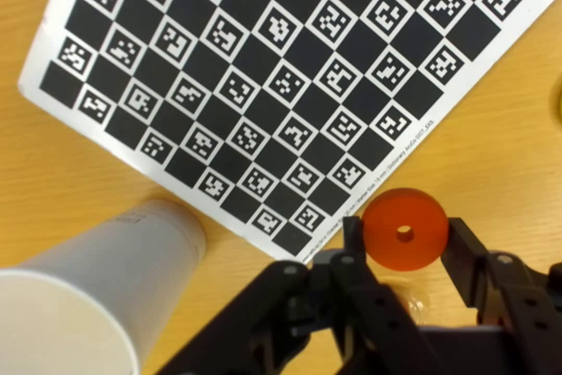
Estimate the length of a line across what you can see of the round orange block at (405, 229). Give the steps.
Physical size ≈ 3.5 cm
Edges: (403, 189), (408, 270)
Size in pixels = √((408 − 403)² + (270 − 189)²) = 81 px
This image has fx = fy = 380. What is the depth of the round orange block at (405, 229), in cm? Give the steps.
Depth = focal length × physical size / size in pixels = 380 × 3.5 / 81 = 16.4 cm
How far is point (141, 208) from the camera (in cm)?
24.3
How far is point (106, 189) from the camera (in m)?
0.262
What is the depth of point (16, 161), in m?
0.261
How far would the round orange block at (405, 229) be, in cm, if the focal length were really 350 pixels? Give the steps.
Depth = focal length × physical size / size in pixels = 350 × 3.5 / 81 = 15.1 cm
